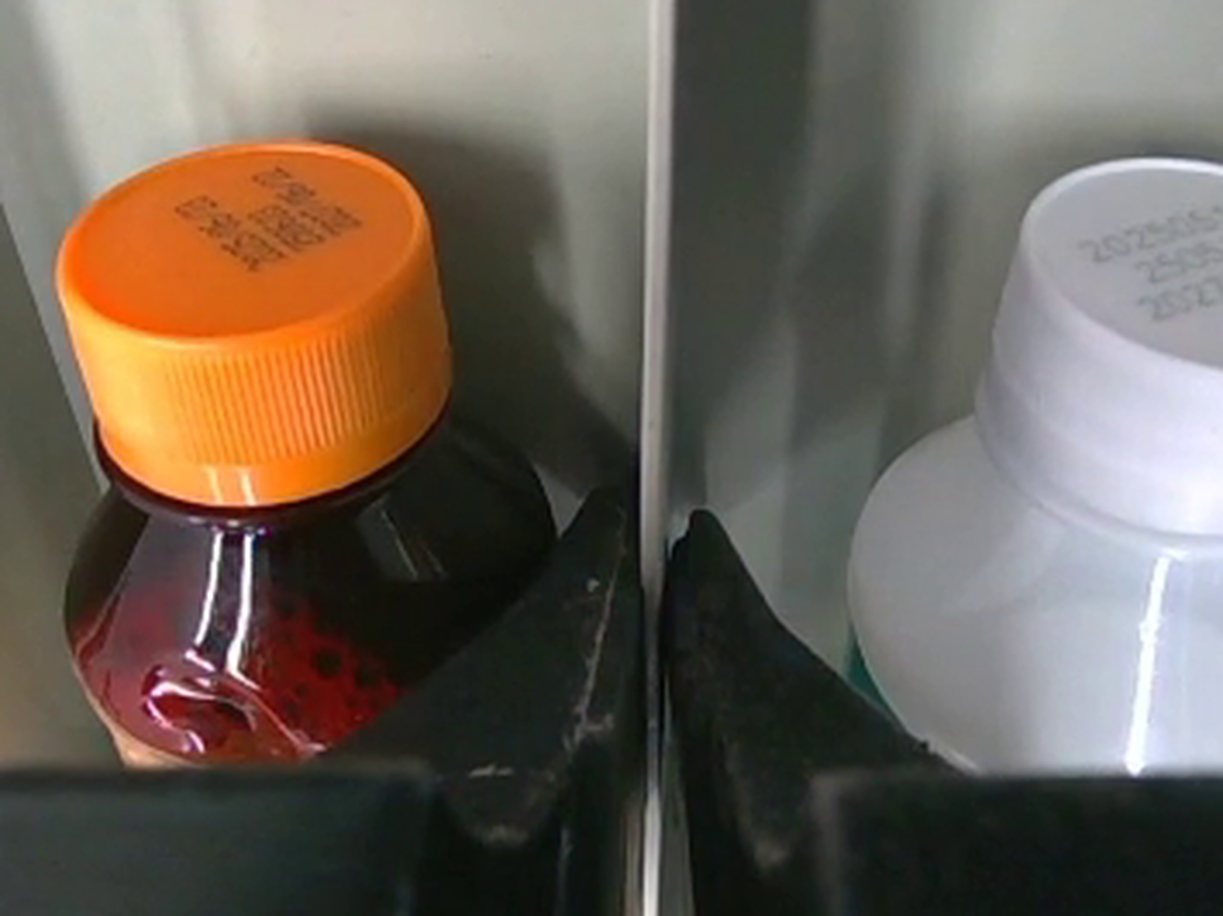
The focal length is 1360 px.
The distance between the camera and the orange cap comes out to 11.9 cm.
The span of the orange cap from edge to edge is 3.2 cm.
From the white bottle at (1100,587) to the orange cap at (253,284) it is 8.2 cm.
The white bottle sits 12.5 cm from the camera.
